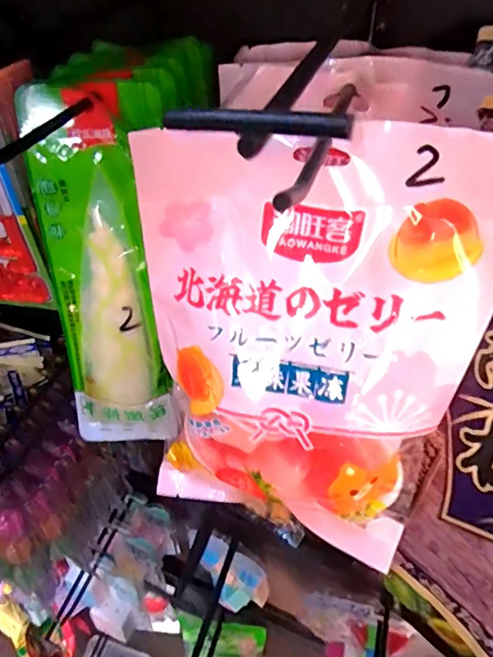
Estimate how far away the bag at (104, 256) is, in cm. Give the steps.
Edge pixels: (69, 86), (121, 441)
Real size ~ 25.2 cm
Size in pixels = sqrt((121 - 69)**2 + (441 - 86)**2) = 359 px
Focal length ~ 470 px
Depth = focal length * real size / size in pixels = 470 * 25.2 / 359 = 33.0 cm
